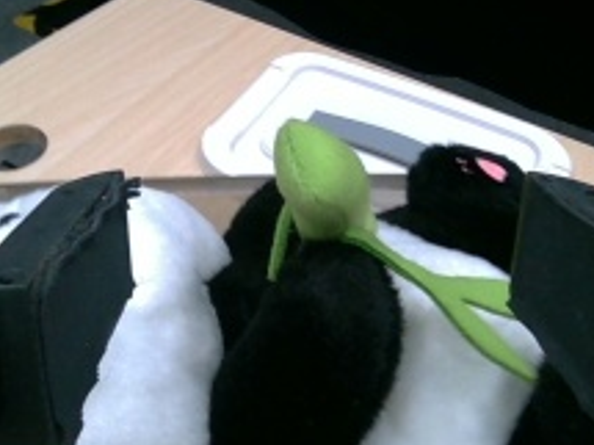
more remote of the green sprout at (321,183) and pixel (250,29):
pixel (250,29)
